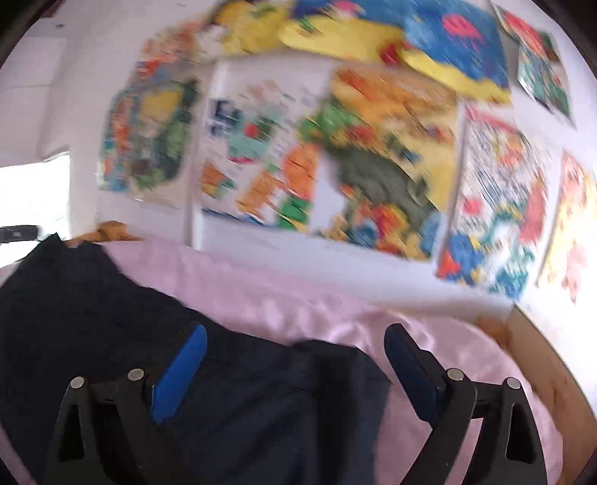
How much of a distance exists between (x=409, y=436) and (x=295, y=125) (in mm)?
513

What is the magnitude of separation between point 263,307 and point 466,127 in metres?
0.496

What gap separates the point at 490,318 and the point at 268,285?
47.8 centimetres

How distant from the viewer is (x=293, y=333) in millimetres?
297

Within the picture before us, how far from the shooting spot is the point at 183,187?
511 mm

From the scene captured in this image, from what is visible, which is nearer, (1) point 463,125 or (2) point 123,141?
(1) point 463,125

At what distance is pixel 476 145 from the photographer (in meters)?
0.329

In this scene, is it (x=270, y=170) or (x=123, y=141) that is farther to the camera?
(x=123, y=141)

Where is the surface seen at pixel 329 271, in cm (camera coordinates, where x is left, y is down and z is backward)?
(-6.3, 5.9, -47.2)

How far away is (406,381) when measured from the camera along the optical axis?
75 mm

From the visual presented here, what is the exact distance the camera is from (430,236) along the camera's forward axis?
15.69 inches

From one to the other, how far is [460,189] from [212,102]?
551 millimetres

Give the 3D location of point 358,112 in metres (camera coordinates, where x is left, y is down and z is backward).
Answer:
(-0.111, -0.246, -0.382)

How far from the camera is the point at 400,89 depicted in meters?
0.348

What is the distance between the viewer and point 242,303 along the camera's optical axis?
329mm

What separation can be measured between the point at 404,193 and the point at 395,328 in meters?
0.363

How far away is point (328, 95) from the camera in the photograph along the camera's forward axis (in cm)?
38.8

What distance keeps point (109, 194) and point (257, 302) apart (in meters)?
0.688

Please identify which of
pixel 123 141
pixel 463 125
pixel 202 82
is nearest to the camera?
pixel 463 125

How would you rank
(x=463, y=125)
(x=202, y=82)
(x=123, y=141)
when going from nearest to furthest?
(x=463, y=125)
(x=202, y=82)
(x=123, y=141)

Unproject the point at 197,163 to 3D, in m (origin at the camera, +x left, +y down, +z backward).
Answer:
(0.231, -0.186, -0.486)

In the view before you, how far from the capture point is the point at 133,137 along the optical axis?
520 millimetres
